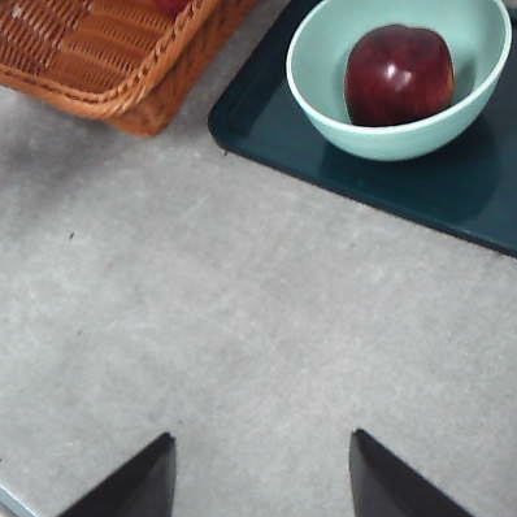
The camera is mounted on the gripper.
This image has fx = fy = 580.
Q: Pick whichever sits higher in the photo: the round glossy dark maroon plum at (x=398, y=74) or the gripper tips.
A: In the photo, the round glossy dark maroon plum at (x=398, y=74) appears higher than the gripper tips.
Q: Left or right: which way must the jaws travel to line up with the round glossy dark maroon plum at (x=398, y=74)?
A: Right, that's it.
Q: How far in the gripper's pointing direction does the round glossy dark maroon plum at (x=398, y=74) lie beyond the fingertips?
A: About 23.5cm.
